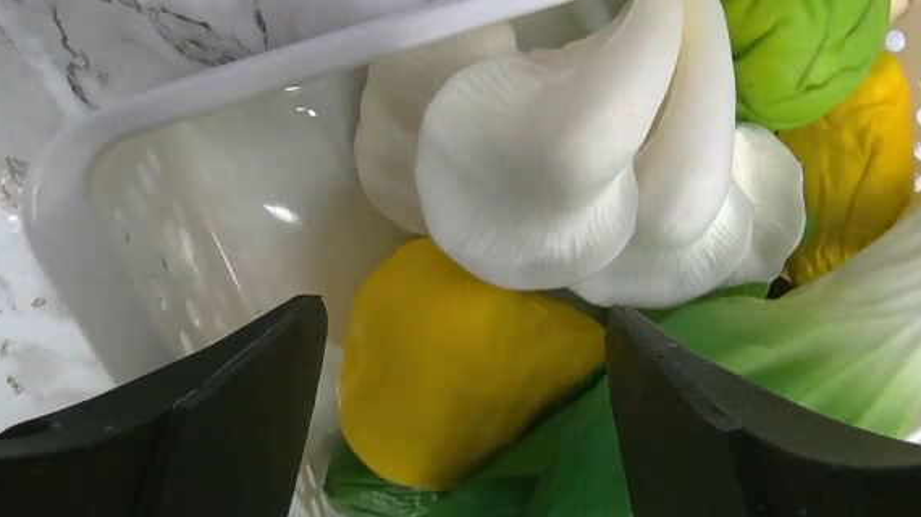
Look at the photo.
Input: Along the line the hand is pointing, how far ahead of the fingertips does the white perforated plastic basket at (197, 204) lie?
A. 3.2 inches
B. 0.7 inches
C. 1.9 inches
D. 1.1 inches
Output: C.
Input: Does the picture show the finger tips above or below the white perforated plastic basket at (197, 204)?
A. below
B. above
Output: A.
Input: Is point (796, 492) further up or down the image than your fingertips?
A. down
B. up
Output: A.
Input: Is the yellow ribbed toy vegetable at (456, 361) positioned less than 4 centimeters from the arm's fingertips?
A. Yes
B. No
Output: A.
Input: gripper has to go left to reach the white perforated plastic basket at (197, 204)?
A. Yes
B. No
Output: A.
